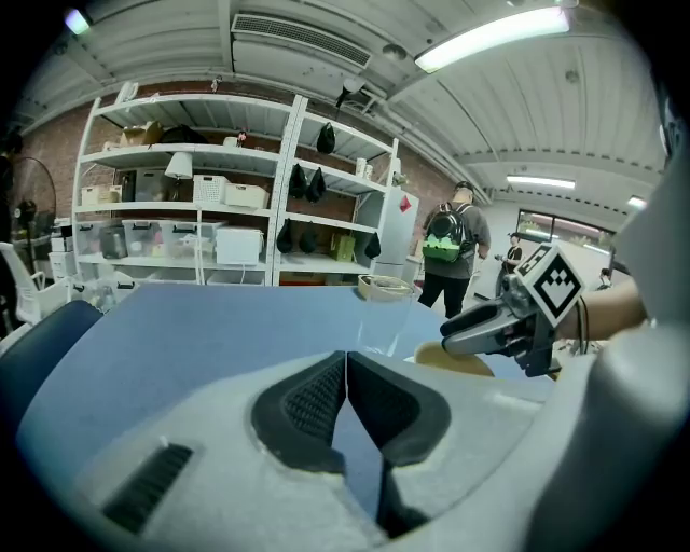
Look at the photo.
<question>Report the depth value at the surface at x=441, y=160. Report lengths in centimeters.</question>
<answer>I'd say 222.4 centimeters.</answer>
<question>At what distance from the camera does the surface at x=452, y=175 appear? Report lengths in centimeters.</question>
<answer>That's 263.7 centimeters.</answer>
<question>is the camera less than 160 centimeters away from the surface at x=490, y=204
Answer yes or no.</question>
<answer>No.</answer>
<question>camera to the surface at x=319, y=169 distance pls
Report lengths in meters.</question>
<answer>That's 1.135 meters.</answer>
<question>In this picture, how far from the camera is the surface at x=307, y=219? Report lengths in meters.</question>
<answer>Approximately 1.263 meters.</answer>
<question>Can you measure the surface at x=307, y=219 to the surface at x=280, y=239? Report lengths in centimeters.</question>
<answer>Roughly 28.0 centimeters.</answer>
